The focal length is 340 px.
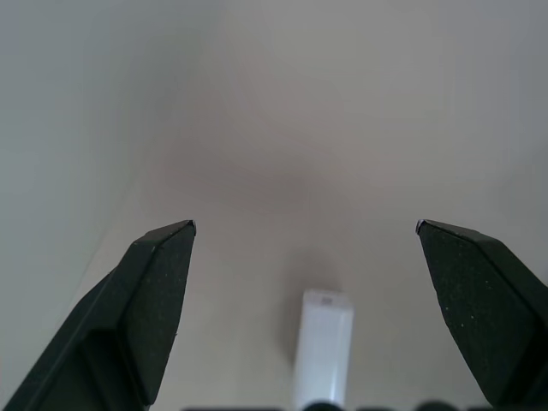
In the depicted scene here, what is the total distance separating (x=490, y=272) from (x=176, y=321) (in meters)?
0.07

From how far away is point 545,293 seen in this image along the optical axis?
0.205ft

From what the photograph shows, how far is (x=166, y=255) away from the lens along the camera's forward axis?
78 millimetres

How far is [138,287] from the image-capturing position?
0.209 ft

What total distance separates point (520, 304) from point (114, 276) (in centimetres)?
7.7

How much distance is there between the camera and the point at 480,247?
0.07 m

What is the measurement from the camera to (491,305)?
0.07 meters

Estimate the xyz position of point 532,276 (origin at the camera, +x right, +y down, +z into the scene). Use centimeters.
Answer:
(5.2, 1.4, 6.6)

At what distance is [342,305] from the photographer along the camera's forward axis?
14.7cm

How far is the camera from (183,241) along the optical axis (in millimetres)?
93

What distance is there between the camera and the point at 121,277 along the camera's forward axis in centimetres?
6.6

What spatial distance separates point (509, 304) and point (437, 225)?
1.32 inches

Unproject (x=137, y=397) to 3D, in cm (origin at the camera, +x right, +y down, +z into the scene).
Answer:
(-2.7, 3.8, 6.5)

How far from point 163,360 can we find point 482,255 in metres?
0.07

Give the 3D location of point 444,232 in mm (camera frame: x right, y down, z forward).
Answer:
(45, 7, 89)

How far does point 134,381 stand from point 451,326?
74mm

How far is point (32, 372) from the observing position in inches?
2.15
